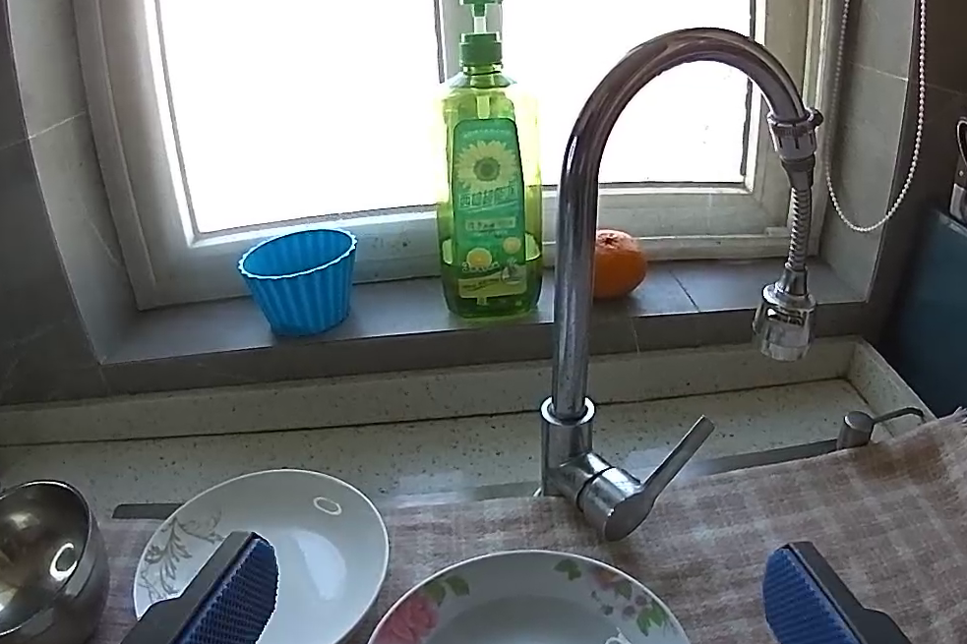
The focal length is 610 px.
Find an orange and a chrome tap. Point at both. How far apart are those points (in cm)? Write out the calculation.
Orange: at (620, 256), depth: about 53.9 cm
Chrome tap: at (614, 500), depth: about 37.7 cm
Difference in the image plane: about 18.9 cm
Depth difference = 53.9 - 37.7 = 16.2 cm
Total distance = sqrt(difference in the image plane^2 + depth difference^2) = sqrt(18.9^2 + 16.2^2) = 24.9 cm
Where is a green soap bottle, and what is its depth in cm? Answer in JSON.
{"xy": [489, 203], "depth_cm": 48.1}
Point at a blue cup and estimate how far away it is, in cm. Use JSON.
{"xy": [286, 278], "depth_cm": 48.6}
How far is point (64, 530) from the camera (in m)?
0.333
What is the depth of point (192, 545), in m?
0.384
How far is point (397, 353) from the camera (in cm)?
54.0
